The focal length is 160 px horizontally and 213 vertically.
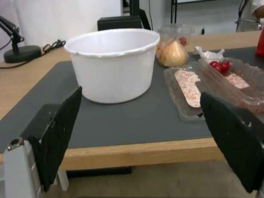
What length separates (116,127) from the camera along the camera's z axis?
28.7 centimetres

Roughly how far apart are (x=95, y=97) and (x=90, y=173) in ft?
3.207

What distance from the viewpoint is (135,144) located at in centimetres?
25.6

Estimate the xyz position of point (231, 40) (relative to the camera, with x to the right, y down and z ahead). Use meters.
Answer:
(0.466, -0.207, 0.730)

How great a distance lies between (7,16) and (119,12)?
564 mm

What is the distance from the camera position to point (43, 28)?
2.684 feet

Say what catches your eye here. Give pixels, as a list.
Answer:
- open clear hinged tray (227,86)

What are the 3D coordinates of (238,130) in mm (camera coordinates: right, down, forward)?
(59, 13, 88)

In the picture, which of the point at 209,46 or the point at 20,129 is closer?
the point at 20,129

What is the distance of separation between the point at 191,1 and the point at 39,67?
110.32 inches

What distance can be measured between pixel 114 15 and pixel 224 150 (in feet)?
2.658

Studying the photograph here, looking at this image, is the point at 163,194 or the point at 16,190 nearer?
the point at 16,190

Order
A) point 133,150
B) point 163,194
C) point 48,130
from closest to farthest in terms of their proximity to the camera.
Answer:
point 48,130 → point 133,150 → point 163,194

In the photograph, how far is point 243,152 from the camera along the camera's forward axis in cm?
8.5

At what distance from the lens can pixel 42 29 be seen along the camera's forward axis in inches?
32.30

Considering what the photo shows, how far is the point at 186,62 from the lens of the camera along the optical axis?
50.0 cm

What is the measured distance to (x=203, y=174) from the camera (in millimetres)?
1157

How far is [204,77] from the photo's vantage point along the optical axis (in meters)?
0.407
